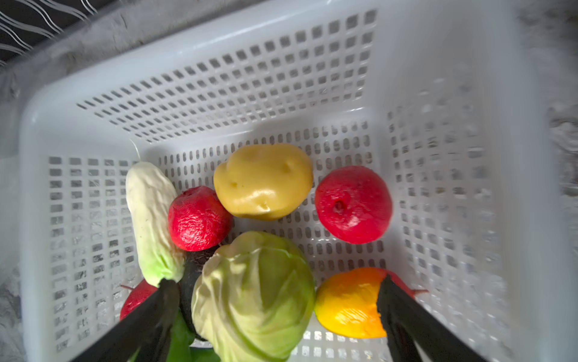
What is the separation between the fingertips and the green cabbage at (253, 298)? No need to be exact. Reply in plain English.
5 centimeters away.
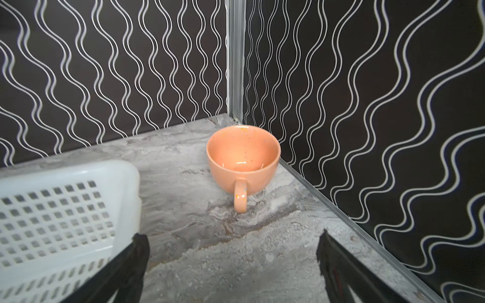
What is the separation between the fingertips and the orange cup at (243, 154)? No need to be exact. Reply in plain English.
24 centimeters away.
